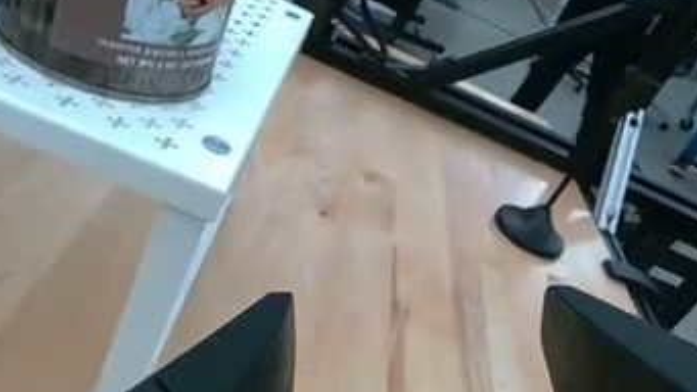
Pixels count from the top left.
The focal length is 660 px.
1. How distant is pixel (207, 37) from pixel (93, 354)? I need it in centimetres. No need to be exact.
roughly 16 centimetres
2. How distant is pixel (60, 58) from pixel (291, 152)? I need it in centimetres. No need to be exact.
roughly 34 centimetres
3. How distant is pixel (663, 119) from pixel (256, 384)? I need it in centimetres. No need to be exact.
roughly 574 centimetres
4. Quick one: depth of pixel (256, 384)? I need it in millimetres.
About 80 millimetres.
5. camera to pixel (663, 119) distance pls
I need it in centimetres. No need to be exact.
Approximately 520 centimetres.
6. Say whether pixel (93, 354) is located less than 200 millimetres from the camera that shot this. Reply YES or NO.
NO
